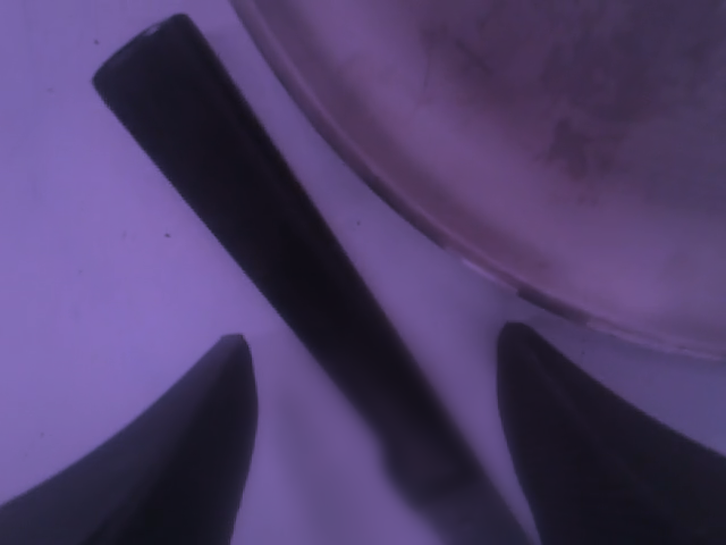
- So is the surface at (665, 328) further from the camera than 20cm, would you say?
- no
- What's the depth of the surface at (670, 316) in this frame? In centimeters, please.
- Depth: 12.4cm.
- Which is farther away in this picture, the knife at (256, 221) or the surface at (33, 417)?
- The farther one is the surface at (33, 417).
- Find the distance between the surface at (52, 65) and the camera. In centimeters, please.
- Approximately 12.7cm.
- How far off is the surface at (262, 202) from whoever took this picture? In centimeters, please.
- I'd say 12.2cm.
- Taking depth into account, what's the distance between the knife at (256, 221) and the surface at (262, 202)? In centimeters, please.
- ~0.5cm
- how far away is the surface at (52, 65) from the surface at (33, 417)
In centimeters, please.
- About 9.0cm.
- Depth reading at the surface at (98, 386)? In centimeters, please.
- 14.6cm or so.
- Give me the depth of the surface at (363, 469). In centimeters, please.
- It's roughly 14.7cm from the lens.
